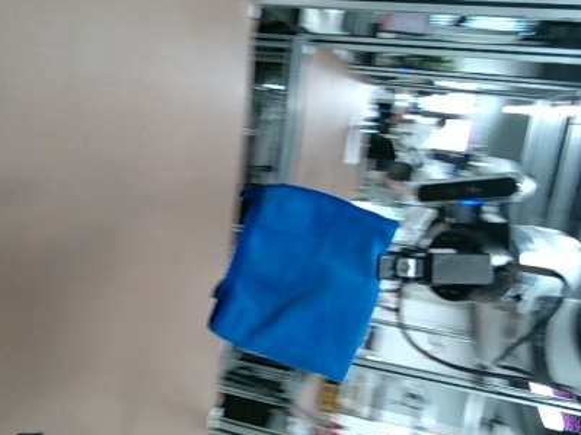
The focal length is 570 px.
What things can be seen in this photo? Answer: a blue cloth, a robot arm with a gripper, a tan surface, metal frames
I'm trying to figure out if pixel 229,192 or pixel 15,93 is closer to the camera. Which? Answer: Pretty sure it's pixel 15,93.
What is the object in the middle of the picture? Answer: a blue cloth
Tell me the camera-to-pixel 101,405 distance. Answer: The depth is 912 mm.
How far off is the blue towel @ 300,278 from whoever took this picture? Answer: Roughly 538 mm.
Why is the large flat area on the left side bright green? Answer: It isn't green; it is a plain pinkish tan.
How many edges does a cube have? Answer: A cube has 12 edges.
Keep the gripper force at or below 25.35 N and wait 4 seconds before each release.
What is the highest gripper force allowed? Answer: 25.35 N
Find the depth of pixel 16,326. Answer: Approximately 671 mm.
